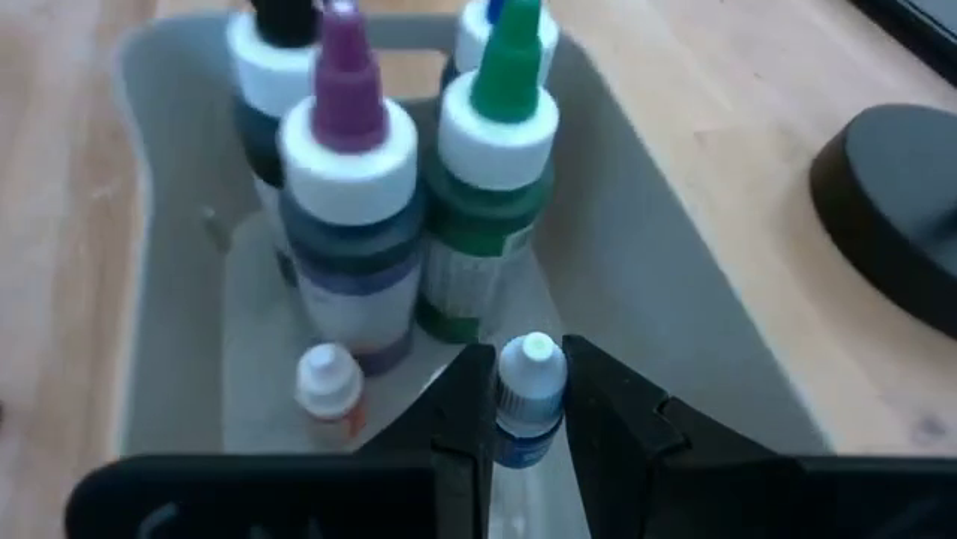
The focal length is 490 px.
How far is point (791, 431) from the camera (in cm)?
11.2
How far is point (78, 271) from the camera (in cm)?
18.0
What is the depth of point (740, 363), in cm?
12.5
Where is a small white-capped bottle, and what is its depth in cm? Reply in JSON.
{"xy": [331, 384], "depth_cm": 13.0}
